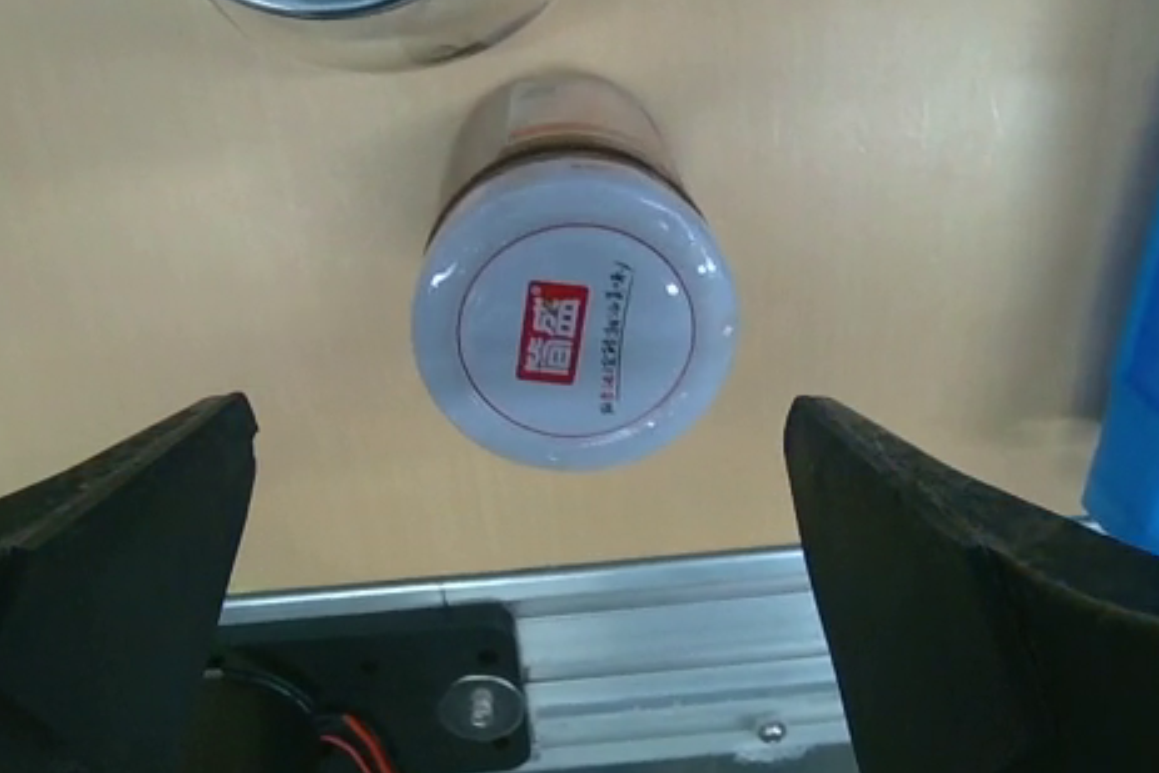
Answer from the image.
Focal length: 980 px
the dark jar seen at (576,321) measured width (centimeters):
5.9
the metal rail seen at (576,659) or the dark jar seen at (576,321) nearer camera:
dark jar
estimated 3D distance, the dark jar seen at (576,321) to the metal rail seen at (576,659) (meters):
0.199
